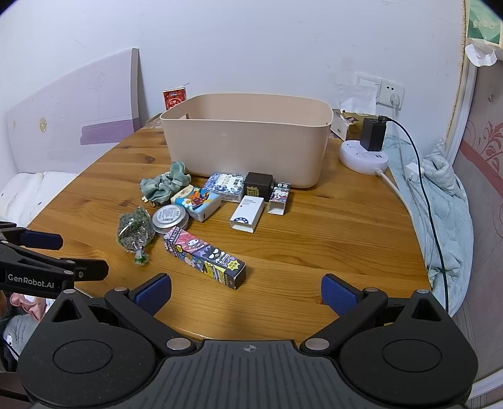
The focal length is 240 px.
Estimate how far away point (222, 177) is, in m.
0.375
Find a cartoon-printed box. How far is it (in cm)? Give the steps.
Location: (200, 254)
Edge pixels: (197, 269), (211, 245)
Apparent size = √((211 - 197)² + (269 - 245)²) = 28 px
True size ≈ 3.3 cm
Depth = focal length · true size / apparent size = 240 · 3.3 / 28 = 28.3 cm
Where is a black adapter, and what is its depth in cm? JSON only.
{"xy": [374, 128], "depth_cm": 40.7}
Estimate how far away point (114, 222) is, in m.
0.337
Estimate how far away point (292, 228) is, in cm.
32.0
